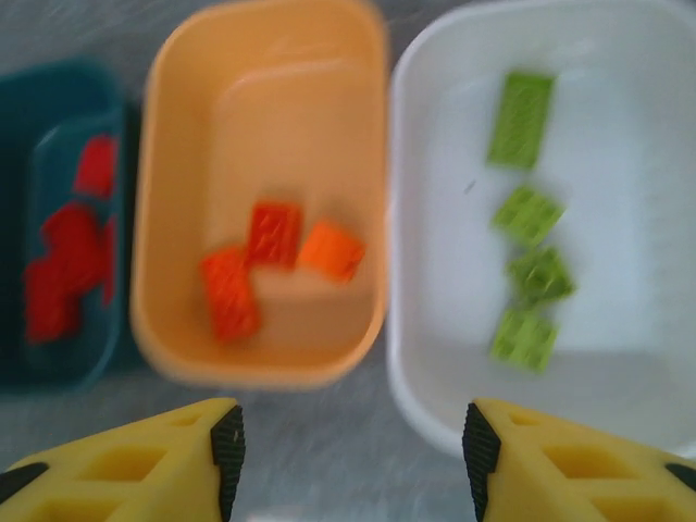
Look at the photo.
Prompt: Which way would a fan aimed from the orange lego @ [332, 250] at the lime green brick @ [542, 280] push the air, right or left as seen by the camera?
Response: Right.

Prompt: Project the centers of the orange lego @ [332, 250] and the lime green brick @ [542, 280] onto the image's horizontal axis. Which end of the resulting interval, right or left, comes from the lime green brick @ [542, 280]?
Response: Right.

Prompt: Should a centred tool travel away from or towards the left side of the frame to grab the lime green lego @ [523, 111]?
Response: Away from.

Prompt: Which side of the frame should the arm head for if it wants to touch the white tub @ [617, 160]: left or right?
Response: Right.

